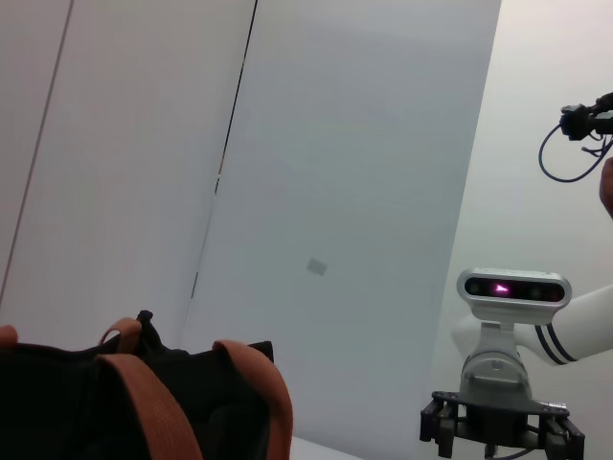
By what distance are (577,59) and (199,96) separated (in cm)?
201.6

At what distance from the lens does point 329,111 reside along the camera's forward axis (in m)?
0.992

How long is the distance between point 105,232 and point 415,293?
1.554 ft

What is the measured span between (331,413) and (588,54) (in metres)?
2.098

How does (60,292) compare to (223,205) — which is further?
(223,205)

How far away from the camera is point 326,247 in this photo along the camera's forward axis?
3.168 ft

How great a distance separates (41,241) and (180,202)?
11.60 inches

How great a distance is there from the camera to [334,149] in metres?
0.982

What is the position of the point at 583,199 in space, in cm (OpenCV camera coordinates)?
(112.6, -13.1, 234.2)

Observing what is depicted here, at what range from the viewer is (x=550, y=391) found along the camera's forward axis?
236.5 cm

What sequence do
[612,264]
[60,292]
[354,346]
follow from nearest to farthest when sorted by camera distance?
1. [60,292]
2. [354,346]
3. [612,264]

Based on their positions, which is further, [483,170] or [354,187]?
[483,170]

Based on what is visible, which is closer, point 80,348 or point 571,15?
point 80,348

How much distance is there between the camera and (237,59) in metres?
1.021

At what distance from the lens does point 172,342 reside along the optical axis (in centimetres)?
98.6

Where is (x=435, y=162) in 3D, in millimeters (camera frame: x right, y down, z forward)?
(217, -113, 940)

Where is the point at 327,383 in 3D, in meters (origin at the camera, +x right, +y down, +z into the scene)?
(0.043, 0.243, 0.940)

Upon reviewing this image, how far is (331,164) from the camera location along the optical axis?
0.980 meters

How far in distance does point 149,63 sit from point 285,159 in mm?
298

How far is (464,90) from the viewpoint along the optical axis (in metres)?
0.943

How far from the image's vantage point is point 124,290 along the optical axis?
822 mm

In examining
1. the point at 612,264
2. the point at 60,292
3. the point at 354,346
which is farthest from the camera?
the point at 612,264

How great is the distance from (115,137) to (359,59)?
450 mm
